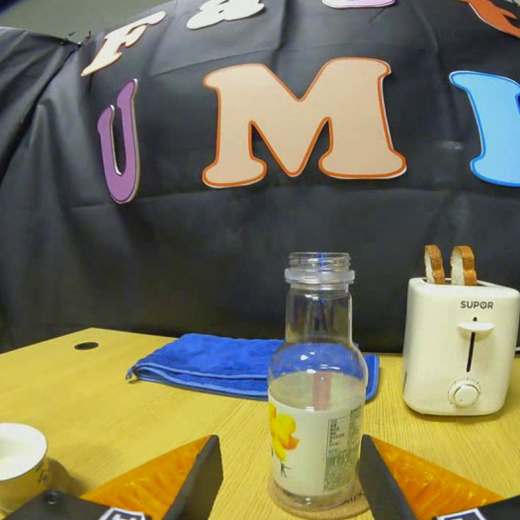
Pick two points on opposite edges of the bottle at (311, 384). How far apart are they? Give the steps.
True size: about 5.2 cm
Endpoints: (268, 384), (366, 386)
Size in pixels = sqrt((366 - 268)^2 + (386 - 384)^2) = 98 px
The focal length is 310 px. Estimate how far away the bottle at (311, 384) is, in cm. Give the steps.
Distance = focal length * true size / size in pixels = 310 * 5.2 / 98 = 16.4 cm
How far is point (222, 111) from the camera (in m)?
0.49
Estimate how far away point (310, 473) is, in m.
0.16
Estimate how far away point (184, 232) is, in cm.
57.2
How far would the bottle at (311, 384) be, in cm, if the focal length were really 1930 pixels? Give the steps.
Distance = focal length * true size / size in pixels = 1930 * 5.2 / 98 = 102.4 cm
